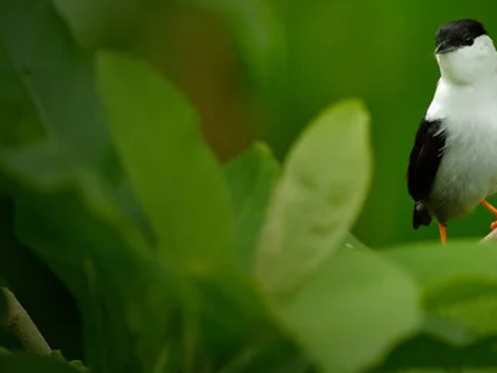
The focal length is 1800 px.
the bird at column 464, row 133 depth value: 0.777 metres
